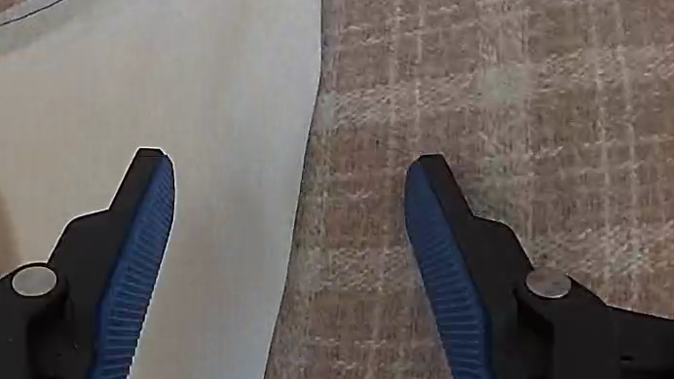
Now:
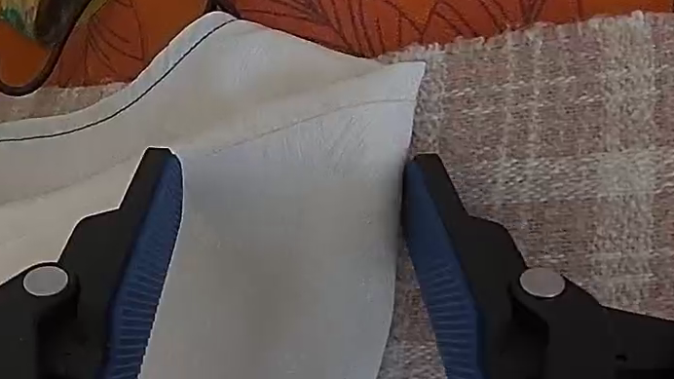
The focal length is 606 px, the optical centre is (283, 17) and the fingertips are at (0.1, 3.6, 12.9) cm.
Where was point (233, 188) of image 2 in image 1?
out of view
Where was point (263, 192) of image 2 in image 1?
out of view
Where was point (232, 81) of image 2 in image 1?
out of view
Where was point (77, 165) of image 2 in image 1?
[70, 17]
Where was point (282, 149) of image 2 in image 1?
out of view
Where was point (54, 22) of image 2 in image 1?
out of view
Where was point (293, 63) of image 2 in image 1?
out of view
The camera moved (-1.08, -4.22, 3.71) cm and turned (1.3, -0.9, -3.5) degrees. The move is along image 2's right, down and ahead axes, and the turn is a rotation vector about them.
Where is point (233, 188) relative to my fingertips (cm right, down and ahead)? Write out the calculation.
Match in image 1: out of view, so can't triangulate
Depth by eye ≈ 13.1 cm
Right of the camera = (x - centre x) * depth / focal length = (233 - 283) * 13.1 / 606 = -1.1 cm
Down from the camera = (y - centre y) * depth / focal length = (188 - 17) * 13.1 / 606 = 3.7 cm
From the fingertips = (right, down, depth) - fingertips = (-1.1, 3.7, 13.1) - (0.1, 3.6, 12.9) = (-1.2, 0.1, 0.2) cm
Would closing now pinch that exact spot? yes
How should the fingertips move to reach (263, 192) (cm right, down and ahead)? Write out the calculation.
Match in image 1: out of view, so can't triangulate
Depth by eye ≈ 12.8 cm
Right of the camera = (x - centre x) * depth / focal length = (263 - 283) * 12.8 / 606 = -0.4 cm
Down from the camera = (y - centre y) * depth / focal length = (192 - 17) * 12.8 / 606 = 3.7 cm
From the fingertips = (right, down, depth) - fingertips = (-0.4, 3.7, 12.8) - (0.1, 3.6, 12.9) = (-0.5, 0.1, -0.1) cm
Would closing now pinch that exact spot? yes
